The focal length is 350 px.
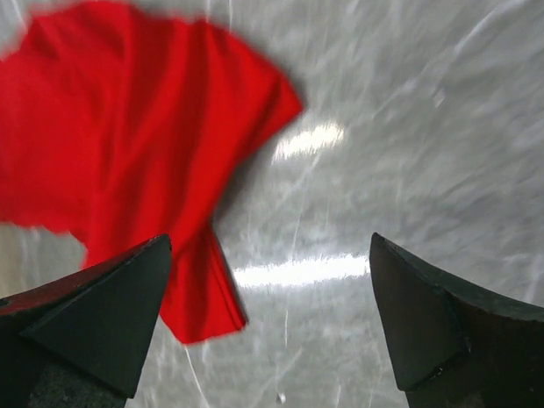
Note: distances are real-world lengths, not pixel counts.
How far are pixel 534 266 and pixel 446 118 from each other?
10.3 cm

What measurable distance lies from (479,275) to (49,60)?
380 millimetres

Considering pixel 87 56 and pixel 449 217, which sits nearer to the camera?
pixel 449 217

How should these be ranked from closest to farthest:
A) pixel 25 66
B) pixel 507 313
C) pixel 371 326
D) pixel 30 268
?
pixel 507 313, pixel 371 326, pixel 25 66, pixel 30 268

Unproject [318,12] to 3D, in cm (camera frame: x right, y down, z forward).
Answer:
(3.2, -13.1, 23.3)

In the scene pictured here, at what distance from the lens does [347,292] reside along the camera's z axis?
25.4 cm

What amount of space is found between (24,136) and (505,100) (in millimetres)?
413

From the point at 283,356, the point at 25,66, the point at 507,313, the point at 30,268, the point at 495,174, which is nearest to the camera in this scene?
the point at 507,313

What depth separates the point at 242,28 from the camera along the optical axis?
0.260 m

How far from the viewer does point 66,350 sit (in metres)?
0.080

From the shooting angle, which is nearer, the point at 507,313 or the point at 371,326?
the point at 507,313

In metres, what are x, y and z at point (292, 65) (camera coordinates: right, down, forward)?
(0.015, -0.100, 0.247)

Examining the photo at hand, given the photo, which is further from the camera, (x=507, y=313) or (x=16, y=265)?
(x=16, y=265)

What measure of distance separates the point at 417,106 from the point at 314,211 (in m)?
0.099

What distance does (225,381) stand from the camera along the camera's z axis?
0.320 metres

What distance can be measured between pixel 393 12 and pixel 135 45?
177mm

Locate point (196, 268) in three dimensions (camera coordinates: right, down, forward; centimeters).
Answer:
(-6.3, 5.5, 29.4)

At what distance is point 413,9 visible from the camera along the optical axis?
0.208m

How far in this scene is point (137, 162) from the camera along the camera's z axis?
25.4 centimetres

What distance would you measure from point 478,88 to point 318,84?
10.0cm

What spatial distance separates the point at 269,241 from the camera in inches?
10.88

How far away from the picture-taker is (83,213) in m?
0.325

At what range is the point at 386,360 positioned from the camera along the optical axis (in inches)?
9.77
